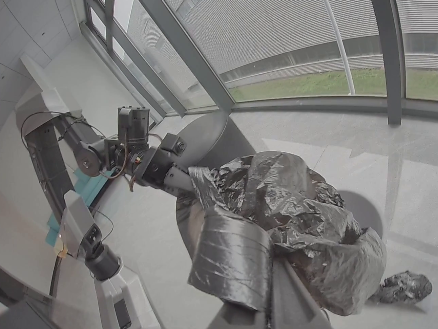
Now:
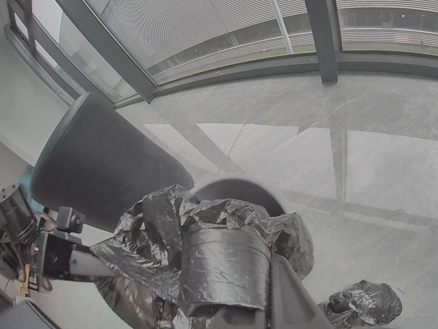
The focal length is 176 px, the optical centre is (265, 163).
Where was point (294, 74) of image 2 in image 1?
[365, 113]
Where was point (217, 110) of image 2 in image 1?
[300, 134]
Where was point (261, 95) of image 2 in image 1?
[338, 128]
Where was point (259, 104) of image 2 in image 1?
[336, 135]
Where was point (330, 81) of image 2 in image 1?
[394, 123]
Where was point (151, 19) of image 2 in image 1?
[246, 48]
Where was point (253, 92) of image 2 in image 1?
[331, 124]
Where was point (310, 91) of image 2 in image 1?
[379, 130]
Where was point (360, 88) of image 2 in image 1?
[418, 132]
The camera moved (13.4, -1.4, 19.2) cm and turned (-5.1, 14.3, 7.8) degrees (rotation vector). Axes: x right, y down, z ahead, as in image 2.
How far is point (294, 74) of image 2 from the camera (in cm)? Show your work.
Same point in image 1: (365, 113)
Lens distortion: too large to triangulate
Depth ≈ 67.4 cm
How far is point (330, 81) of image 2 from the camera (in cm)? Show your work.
Same point in image 1: (394, 123)
Lens distortion: too large to triangulate
Depth ≈ 57.4 cm
